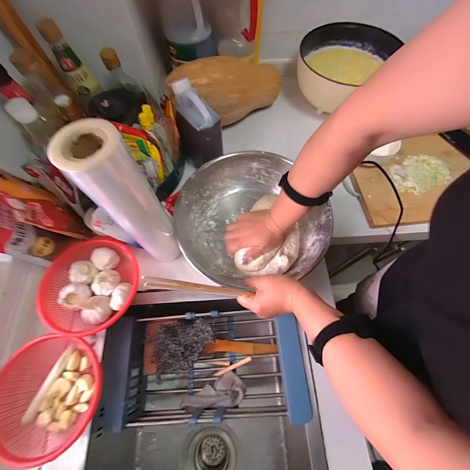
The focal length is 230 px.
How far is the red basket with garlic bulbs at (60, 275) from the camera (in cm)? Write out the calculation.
Endpoints: (38, 287), (138, 287)
Physical span ≈ 19.1 cm
Span in pixels = 138 − 38 = 100 px
Distance from the camera = focal length × physical span / span in pixels = 230 × 19.1 / 100 = 43.9 cm
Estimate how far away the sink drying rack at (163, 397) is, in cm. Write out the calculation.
Endpoints: (104, 372), (305, 364)
Physical span ≈ 40.7 cm
Span in pixels = √((305 − 104)² + (372 − 364)²) = 201 px
Distance from the camera = focal length × physical span / span in pixels = 230 × 40.7 / 201 = 46.6 cm
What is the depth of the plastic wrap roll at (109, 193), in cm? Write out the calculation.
Endpoints: (51, 136), (179, 254)
Physical span ≈ 27.5 cm
Span in pixels = √((179 − 51)² + (254 − 136)²) = 174 px
Distance from the camera = focal length × physical span / span in pixels = 230 × 27.5 / 174 = 36.4 cm
